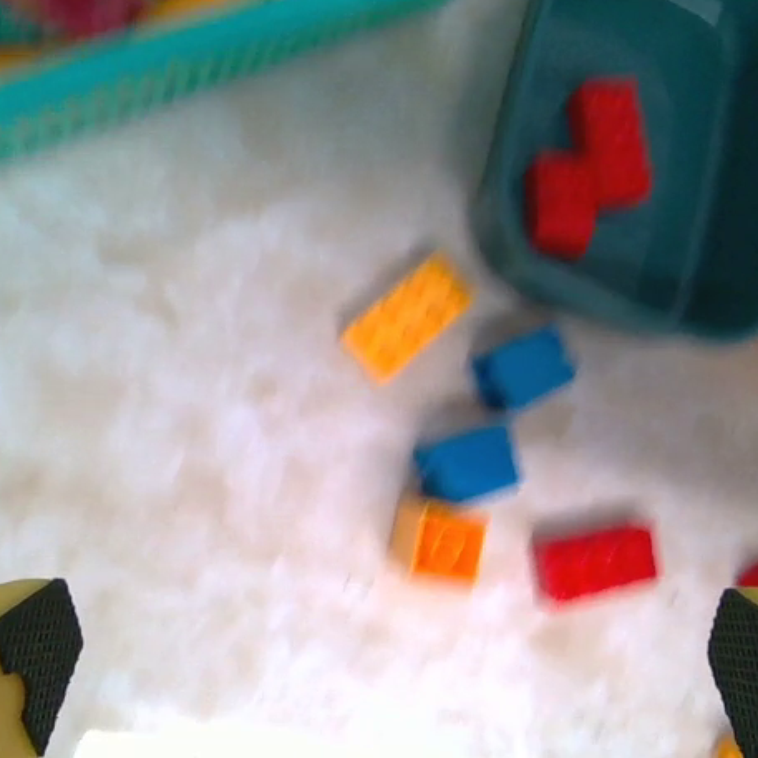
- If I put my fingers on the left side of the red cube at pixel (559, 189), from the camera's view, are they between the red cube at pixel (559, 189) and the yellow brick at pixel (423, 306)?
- yes
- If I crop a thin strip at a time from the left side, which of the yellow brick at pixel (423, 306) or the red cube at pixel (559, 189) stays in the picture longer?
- the red cube
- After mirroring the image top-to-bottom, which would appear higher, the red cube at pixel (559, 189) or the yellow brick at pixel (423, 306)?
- the yellow brick
